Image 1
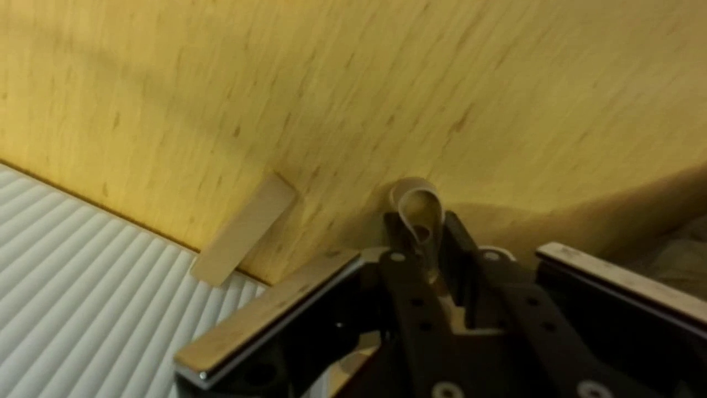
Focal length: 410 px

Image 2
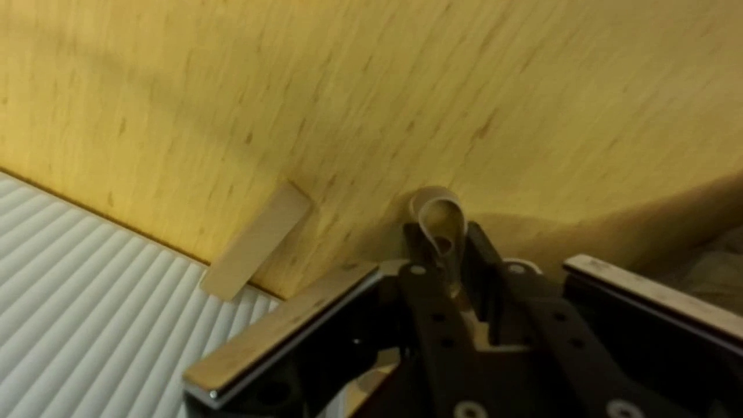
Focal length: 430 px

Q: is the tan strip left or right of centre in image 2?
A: left
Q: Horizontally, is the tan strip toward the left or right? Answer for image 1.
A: left
